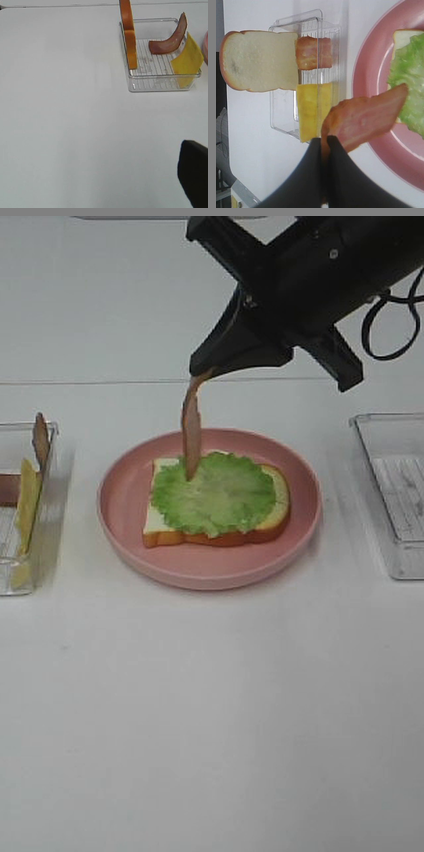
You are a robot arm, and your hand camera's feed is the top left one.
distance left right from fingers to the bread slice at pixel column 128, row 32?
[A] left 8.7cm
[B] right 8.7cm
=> [B]
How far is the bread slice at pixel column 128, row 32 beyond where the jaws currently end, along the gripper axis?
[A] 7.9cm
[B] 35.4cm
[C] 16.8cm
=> [B]
